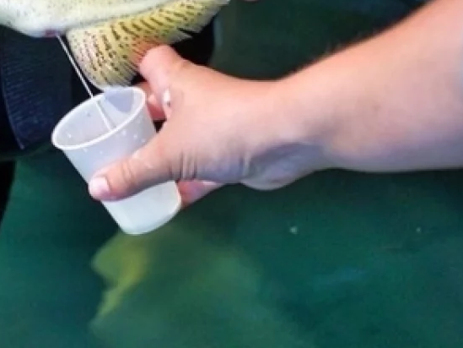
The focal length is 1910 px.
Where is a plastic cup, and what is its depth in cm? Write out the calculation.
Location: (115, 147)
Edges: (88, 100), (155, 228)
Apparent span = sqrt((155 - 88)^2 + (228 - 100)^2) = 144 px
Physical span: about 10.0 cm
Distance from the camera = focal length * physical span / apparent span = 1910 * 10.0 / 144 = 132.6 cm
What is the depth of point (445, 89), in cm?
100.4
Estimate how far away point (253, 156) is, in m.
1.184
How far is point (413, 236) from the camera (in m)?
1.768
